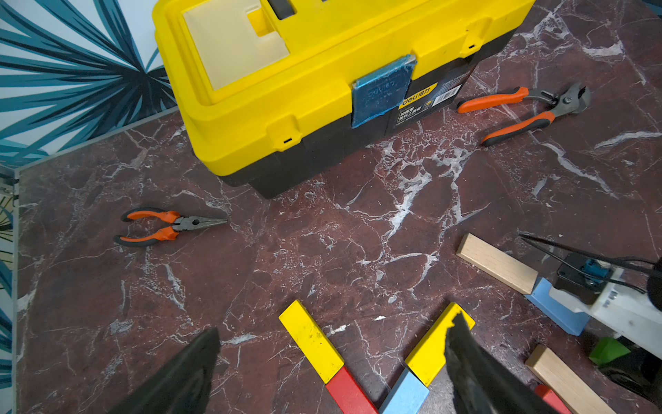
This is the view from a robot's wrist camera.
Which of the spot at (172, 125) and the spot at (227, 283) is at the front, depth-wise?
the spot at (227, 283)
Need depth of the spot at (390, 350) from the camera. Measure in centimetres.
approximately 28.6 centimetres
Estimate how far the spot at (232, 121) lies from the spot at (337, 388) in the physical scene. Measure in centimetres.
approximately 28.4 centimetres
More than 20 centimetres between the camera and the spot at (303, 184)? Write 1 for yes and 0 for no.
1
